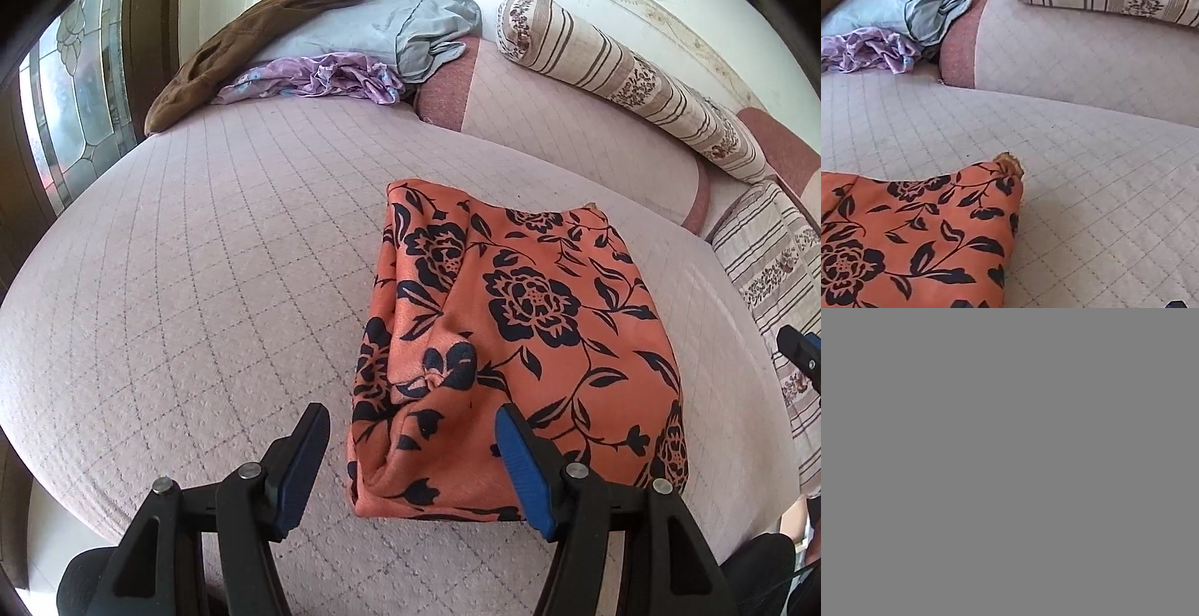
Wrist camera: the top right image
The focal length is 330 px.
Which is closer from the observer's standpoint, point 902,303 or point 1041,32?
point 902,303

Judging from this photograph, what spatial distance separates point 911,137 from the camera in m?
0.474

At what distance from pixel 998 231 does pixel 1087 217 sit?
0.392 feet

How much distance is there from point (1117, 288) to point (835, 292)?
0.255 meters

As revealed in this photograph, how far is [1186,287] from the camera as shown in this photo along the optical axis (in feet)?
0.927

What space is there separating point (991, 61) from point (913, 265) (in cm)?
52.2

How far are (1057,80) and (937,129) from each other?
30.2 cm

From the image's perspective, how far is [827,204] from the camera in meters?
0.301

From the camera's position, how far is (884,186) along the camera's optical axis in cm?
34.0

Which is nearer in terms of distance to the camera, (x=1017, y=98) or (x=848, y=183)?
(x=848, y=183)

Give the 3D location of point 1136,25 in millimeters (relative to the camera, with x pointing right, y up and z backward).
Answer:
(247, 275, -623)

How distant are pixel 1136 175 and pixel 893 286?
0.339 metres

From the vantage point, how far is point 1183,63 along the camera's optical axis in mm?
634

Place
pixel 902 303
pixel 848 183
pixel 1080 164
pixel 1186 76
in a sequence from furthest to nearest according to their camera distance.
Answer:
pixel 1186 76 > pixel 1080 164 > pixel 848 183 > pixel 902 303

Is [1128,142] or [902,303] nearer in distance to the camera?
[902,303]

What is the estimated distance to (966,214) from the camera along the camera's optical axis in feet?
1.021

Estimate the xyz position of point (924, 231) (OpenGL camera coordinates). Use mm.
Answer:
(-81, -69, -298)

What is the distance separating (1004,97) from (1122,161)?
0.248m

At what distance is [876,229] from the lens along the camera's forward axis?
294 mm

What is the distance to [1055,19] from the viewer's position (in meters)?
0.646

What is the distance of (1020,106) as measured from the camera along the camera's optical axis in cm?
57.2

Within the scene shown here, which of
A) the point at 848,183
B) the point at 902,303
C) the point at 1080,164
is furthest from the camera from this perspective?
the point at 1080,164

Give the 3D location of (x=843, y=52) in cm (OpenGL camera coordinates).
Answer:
(-38.8, 24.4, -68.3)
